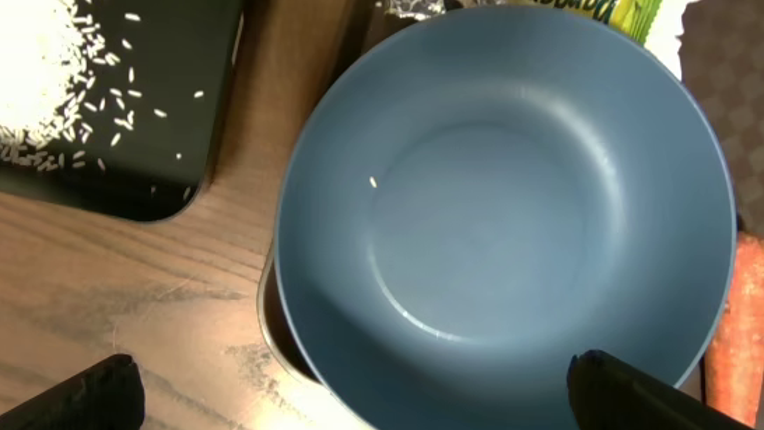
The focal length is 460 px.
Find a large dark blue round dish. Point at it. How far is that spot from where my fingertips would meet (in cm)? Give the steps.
Where the fingertips would meet: at (348, 377), depth ≈ 9.5 cm
Large dark blue round dish: at (507, 229), depth ≈ 24.2 cm
Ahead = object depth − fingertip depth = 24.2 − 9.5 = 14.7 cm
Right of the fingertips ≈ 8.3 cm
Down from the fingertips ≈ -2.7 cm
Straight-line distance = √(ahead² + right² + down²) = √(14.7² + 8.3² + (-2.7)²) = 17.1 cm
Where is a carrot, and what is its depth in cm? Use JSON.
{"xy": [736, 350], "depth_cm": 23.1}
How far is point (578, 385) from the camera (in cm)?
9.1
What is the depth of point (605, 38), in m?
0.20
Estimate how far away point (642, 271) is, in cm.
22.7
